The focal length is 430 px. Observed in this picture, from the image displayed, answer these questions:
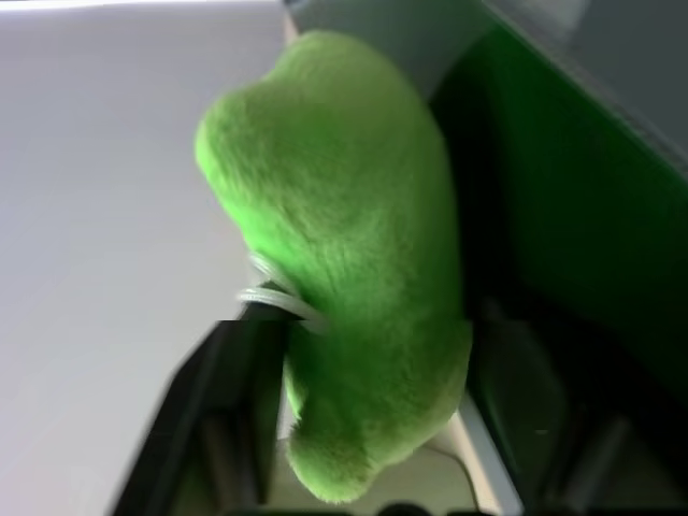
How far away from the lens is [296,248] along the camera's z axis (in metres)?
0.077

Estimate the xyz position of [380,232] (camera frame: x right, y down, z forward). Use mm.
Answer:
(6, -5, 75)

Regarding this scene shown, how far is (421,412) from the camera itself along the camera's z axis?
86mm

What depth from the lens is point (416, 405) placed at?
0.280 ft

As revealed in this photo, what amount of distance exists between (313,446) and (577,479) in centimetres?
5.0

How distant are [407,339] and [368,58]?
0.054 meters

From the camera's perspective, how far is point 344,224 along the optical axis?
0.074 meters

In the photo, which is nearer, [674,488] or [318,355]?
[674,488]

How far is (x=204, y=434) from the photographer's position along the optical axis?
0.209 feet

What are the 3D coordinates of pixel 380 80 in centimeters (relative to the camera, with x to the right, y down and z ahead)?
(0.7, -3.4, 7.9)

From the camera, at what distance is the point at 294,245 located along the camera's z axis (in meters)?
0.076

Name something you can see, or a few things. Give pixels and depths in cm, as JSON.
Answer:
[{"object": "toy", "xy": [344, 246], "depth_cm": 7.6}]

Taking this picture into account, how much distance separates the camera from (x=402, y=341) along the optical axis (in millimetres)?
83

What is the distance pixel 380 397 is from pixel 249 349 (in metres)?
0.030

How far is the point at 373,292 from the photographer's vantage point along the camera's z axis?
3.14 inches

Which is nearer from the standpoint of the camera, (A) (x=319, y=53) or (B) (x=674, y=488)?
(B) (x=674, y=488)
